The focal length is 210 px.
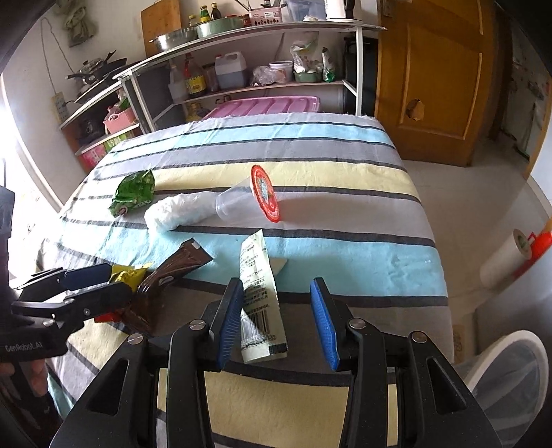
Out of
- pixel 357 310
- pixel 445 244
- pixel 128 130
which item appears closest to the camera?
pixel 357 310

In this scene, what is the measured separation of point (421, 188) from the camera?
0.863m

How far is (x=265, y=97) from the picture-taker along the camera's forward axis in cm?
94.6

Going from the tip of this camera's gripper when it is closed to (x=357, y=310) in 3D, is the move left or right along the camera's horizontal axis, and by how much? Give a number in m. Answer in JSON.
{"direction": "right", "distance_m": 0.051}

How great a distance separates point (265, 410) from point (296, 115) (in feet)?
1.178

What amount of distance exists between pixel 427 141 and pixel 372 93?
42.3cm

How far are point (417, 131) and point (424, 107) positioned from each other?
0.150 metres

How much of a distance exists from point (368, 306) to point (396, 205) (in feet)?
0.323

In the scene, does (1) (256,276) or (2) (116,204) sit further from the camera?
(2) (116,204)

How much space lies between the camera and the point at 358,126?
26.4 centimetres

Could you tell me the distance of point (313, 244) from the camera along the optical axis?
0.505 ft

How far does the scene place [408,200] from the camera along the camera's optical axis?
0.169 meters

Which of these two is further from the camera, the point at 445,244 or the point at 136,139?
the point at 445,244

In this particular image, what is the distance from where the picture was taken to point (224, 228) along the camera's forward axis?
175 millimetres

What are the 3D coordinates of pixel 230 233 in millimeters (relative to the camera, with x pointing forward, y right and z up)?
(171, -36, -1)

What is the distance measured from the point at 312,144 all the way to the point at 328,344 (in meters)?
0.228

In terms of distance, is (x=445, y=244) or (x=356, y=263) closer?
(x=356, y=263)

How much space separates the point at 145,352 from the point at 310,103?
1.017 m

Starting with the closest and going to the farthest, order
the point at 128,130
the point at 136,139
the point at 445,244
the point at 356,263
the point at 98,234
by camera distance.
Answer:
the point at 356,263
the point at 98,234
the point at 136,139
the point at 445,244
the point at 128,130

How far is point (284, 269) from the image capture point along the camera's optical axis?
144 mm

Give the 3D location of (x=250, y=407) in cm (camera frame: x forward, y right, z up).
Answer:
(9.0, -1.4, -10.0)

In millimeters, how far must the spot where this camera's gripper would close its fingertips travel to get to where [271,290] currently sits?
19

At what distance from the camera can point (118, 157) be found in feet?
1.099

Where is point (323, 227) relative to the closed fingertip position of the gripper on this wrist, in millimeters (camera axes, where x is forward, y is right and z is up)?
(33, 36, 40)

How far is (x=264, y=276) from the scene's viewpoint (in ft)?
0.389

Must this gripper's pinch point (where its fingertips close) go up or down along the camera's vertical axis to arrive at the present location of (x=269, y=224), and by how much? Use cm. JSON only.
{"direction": "up", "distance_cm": 4.3}

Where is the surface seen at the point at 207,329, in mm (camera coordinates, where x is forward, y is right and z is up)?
(72, -25, -37)
